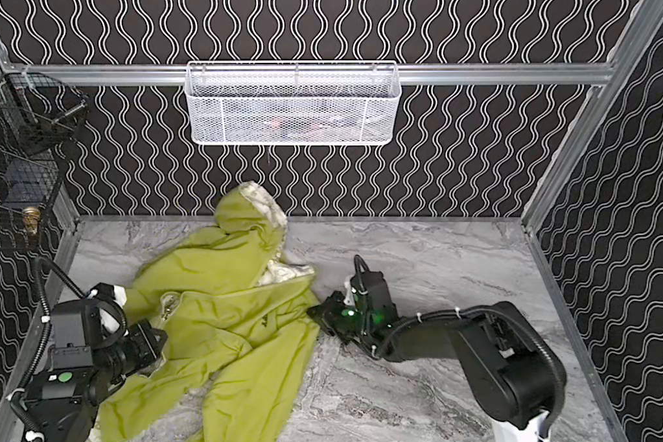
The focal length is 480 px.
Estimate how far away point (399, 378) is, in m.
0.95
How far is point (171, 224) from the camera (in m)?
1.22
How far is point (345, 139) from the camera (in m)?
0.93
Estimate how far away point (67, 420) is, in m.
0.53
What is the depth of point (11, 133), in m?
1.00
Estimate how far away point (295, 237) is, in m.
1.19
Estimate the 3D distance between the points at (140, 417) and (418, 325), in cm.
53.0
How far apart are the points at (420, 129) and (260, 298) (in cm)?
51.6
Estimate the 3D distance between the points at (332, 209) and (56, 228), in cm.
70.4
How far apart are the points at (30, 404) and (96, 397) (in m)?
0.07
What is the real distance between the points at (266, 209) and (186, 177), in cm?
21.2
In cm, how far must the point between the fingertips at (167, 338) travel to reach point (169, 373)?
12.4
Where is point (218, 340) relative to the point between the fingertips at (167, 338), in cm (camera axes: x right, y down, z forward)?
7.3, 1.9, 11.2
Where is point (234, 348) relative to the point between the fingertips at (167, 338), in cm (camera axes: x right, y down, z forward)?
10.6, 3.4, 11.0
